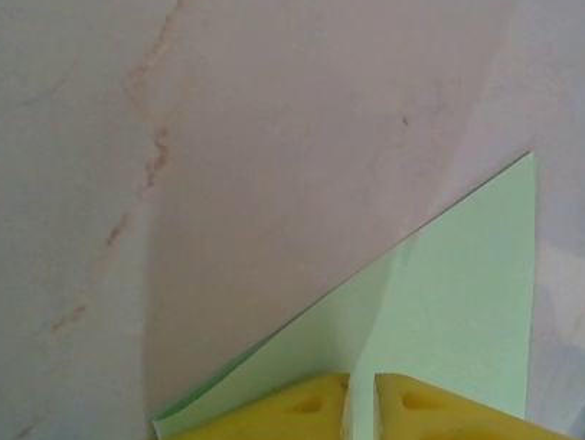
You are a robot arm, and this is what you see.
Seen from the camera, point column 494, row 16 lies at a depth of 98 mm.
In the real scene, point column 566, row 338 and point column 494, row 16 are separated by 119 mm, point to point.
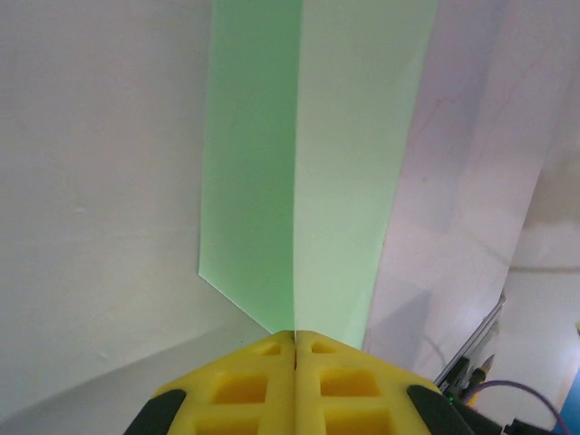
Seen from the camera, point column 135, row 265 lies at a depth of 83 mm.
In the real scene, point column 344, row 121 and point column 193, row 274 are separated by 73 mm, point to point.
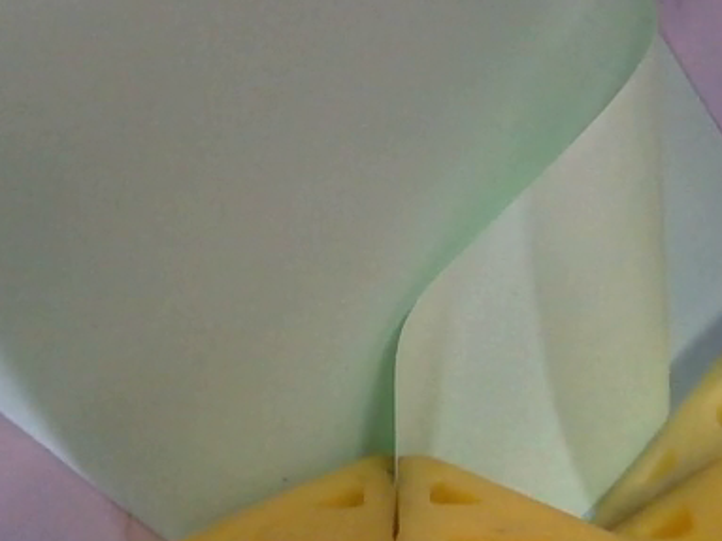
Seen from the camera, point column 330, row 364 lies at a depth of 93 mm.
In the real scene, point column 330, row 364 and point column 317, row 166 are separated by 24 mm, point to point.
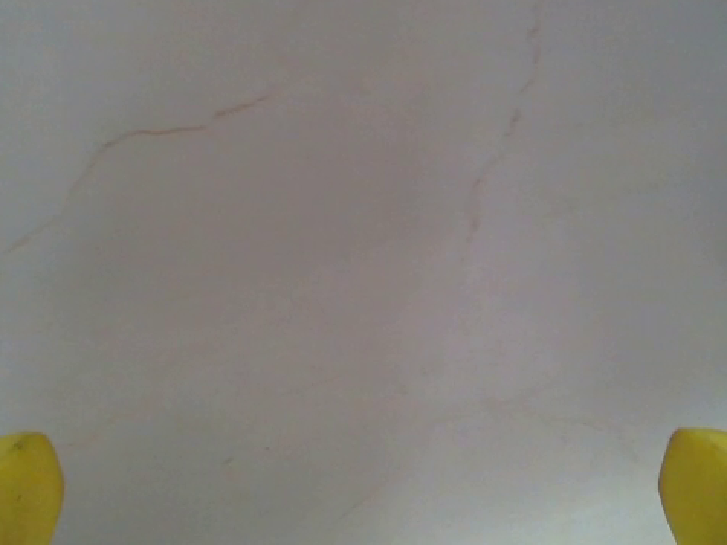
Seen from the camera, point column 361, row 451 lies at a depth of 230 mm.
In the real scene, point column 361, row 451 and point column 336, row 373 are separated by 30 mm, point to point.
